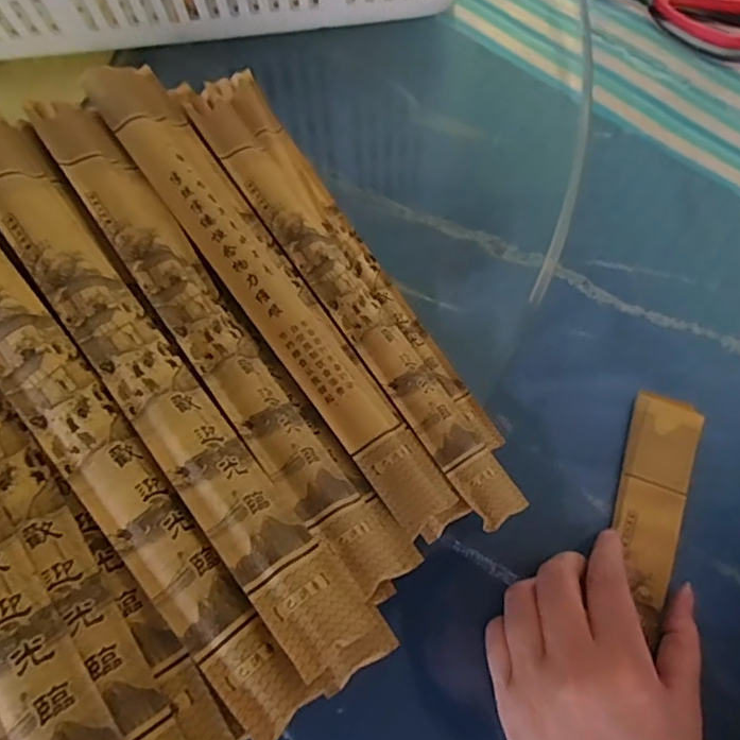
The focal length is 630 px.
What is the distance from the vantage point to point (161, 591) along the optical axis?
0.19 m

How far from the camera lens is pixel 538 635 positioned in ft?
0.92

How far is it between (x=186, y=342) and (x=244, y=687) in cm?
12.5

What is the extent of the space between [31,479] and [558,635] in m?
0.22

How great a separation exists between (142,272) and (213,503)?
108mm

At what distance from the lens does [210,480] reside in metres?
0.21

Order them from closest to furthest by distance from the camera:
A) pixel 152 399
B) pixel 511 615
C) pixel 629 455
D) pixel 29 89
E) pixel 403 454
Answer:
1. pixel 152 399
2. pixel 403 454
3. pixel 511 615
4. pixel 629 455
5. pixel 29 89

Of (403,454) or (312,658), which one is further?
(403,454)

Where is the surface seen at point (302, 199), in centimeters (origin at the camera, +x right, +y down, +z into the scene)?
(-3.5, -8.8, 32.3)

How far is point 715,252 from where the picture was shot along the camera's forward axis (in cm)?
38.7

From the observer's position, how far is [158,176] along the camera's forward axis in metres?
0.29

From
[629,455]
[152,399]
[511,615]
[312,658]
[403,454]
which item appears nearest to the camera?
[312,658]

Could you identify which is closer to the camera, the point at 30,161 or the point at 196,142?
the point at 30,161

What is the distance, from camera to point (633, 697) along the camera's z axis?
0.828 ft

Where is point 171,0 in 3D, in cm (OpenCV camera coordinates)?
(-11.6, -21.5, 36.5)

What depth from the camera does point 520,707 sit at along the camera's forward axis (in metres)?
0.28

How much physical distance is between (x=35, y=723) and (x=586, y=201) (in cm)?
37.9

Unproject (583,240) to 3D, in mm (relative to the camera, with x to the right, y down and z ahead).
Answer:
(134, -81, 387)

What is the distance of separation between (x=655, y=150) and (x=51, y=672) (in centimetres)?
43.7

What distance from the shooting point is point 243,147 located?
1.069 ft

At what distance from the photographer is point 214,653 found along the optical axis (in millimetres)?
188

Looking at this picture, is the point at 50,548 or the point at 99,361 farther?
the point at 99,361

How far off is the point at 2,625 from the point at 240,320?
5.50 inches
